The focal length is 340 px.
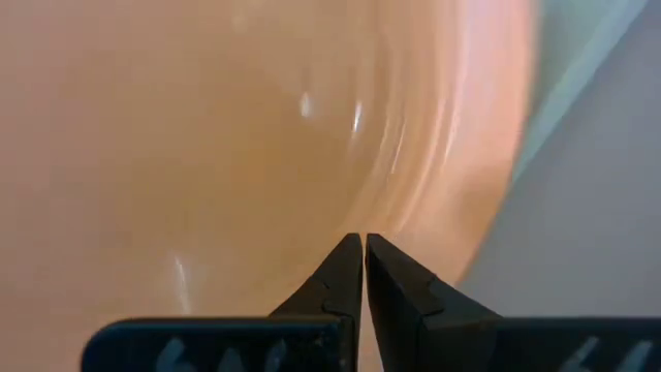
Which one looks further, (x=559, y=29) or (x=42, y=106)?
(x=559, y=29)

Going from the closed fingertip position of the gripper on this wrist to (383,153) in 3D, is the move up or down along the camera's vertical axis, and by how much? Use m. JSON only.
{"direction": "up", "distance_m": 0.036}

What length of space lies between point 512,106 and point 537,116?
0.64 inches

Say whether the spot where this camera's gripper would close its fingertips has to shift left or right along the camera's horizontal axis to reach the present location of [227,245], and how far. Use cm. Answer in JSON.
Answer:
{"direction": "left", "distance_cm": 5.6}

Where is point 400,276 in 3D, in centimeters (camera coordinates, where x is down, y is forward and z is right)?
(1.9, 7.4, 1.5)

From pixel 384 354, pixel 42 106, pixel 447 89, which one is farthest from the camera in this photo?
pixel 447 89

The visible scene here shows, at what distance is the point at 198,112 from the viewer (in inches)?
5.05

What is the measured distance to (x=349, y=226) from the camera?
157 mm

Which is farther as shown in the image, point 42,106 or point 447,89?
point 447,89

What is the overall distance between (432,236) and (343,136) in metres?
0.07

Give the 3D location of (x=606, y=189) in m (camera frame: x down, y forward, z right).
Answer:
(0.000, 0.195, 0.161)

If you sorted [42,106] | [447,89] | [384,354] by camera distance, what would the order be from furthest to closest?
[447,89]
[42,106]
[384,354]

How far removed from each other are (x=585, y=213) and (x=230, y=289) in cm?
20.3

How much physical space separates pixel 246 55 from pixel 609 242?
0.24 m

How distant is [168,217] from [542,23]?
193 mm

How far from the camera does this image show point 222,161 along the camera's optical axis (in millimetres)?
136

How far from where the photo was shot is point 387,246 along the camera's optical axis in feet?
0.31

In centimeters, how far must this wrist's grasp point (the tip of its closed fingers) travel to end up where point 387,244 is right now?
1.6

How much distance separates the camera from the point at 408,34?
14.2cm

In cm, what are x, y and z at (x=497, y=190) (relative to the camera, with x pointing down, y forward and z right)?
(0.0, 17.5, 8.6)

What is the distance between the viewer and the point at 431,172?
0.16 metres

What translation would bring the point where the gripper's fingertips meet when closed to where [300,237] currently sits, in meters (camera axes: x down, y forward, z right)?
(0.002, 0.043, -0.025)

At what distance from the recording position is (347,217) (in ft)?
0.52

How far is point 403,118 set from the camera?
0.15 meters

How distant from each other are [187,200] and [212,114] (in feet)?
0.12

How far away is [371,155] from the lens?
0.15 metres
